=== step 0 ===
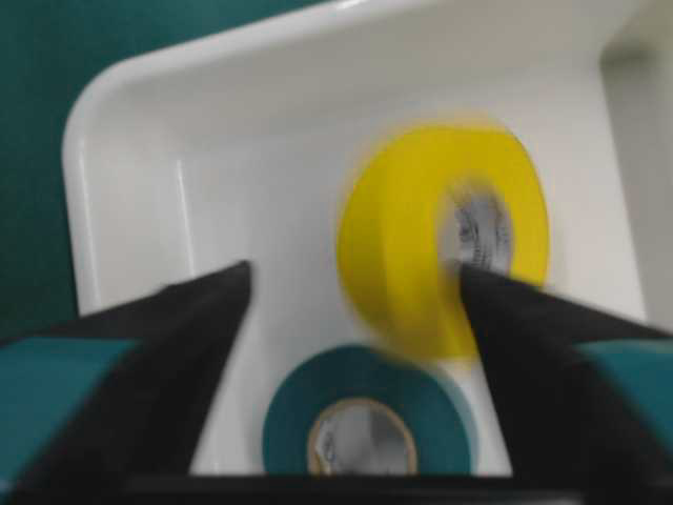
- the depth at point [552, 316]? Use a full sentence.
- Point [552, 316] lies at roughly 11.2 cm from the camera.
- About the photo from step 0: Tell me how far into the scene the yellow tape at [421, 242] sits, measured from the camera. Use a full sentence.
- The scene depth at the yellow tape at [421, 242] is 16.3 cm.
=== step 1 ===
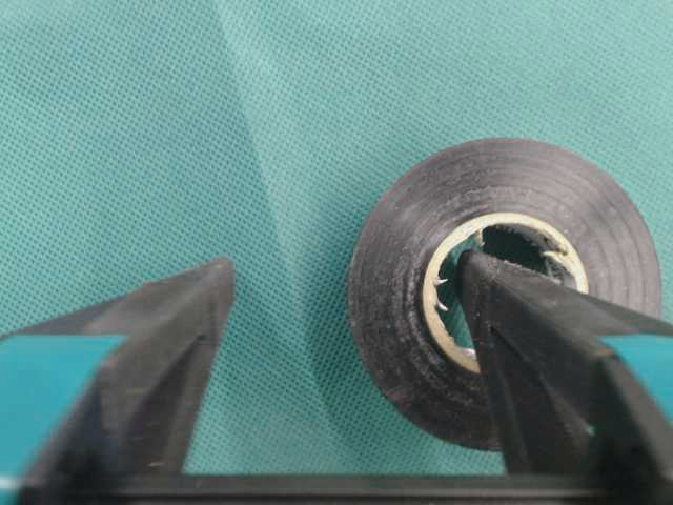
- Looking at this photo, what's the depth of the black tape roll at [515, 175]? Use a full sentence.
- From the lens, the black tape roll at [515, 175] is about 14.7 cm away.
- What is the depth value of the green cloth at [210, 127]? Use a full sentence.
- The depth of the green cloth at [210, 127] is 16.6 cm.
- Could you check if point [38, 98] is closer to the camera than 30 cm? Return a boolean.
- True
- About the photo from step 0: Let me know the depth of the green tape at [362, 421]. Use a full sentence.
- Seen from the camera, the green tape at [362, 421] lies at a depth of 22.0 cm.
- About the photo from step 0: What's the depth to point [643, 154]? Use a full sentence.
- The camera's distance to point [643, 154] comes out to 21.2 cm.
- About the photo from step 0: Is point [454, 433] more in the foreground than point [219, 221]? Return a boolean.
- True
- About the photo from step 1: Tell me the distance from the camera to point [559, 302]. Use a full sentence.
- The z-distance from the camera to point [559, 302] is 11.9 cm.
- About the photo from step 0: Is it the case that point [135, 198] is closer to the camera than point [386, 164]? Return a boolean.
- False
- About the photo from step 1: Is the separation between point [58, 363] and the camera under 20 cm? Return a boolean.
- True
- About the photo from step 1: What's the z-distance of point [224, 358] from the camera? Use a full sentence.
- Relative to the camera, point [224, 358] sits at a depth of 16.6 cm.
